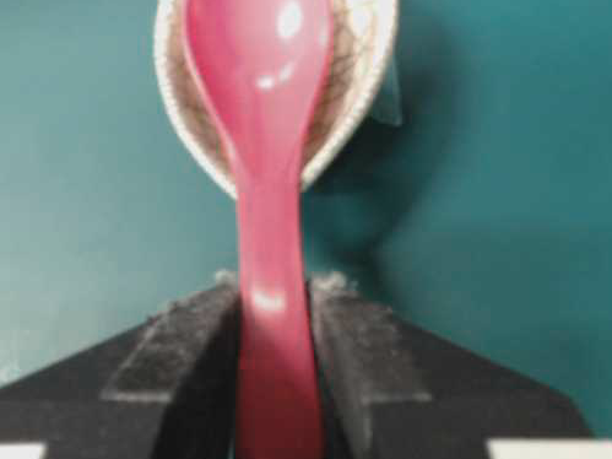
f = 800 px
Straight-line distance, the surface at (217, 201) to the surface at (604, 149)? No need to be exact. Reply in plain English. ~10 centimeters
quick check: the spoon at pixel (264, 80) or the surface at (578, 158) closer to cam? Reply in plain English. The spoon at pixel (264, 80) is closer.
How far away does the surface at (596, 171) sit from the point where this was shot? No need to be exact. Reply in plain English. Somewhere near 20 centimeters.
